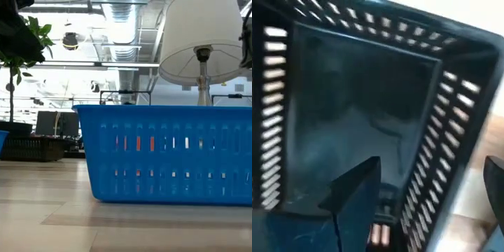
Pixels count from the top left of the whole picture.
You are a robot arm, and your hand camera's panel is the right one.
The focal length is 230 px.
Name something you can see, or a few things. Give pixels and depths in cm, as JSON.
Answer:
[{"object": "black basket", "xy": [360, 105], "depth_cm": 15.4}]

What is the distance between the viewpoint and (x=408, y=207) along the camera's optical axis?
0.168 metres

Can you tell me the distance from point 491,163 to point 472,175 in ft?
0.289

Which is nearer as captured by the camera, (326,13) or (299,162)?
(326,13)

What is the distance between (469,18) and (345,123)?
10.4cm

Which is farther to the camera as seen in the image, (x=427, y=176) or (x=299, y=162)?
(x=299, y=162)

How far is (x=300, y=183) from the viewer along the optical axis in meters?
0.179

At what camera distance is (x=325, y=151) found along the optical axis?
6.63 inches

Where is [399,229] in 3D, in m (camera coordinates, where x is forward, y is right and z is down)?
(0.183, 0.018, 0.085)

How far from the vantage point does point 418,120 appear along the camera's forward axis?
15.5 cm

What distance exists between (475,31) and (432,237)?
11.0 centimetres

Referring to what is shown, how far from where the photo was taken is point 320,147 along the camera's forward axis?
0.167 m

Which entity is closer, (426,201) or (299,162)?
(426,201)

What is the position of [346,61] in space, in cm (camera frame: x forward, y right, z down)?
(14.5, -1.9, -4.0)

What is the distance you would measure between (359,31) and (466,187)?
139mm

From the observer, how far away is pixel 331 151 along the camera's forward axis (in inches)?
6.62

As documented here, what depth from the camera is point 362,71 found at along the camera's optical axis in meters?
0.146

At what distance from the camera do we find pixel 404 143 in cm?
16.3
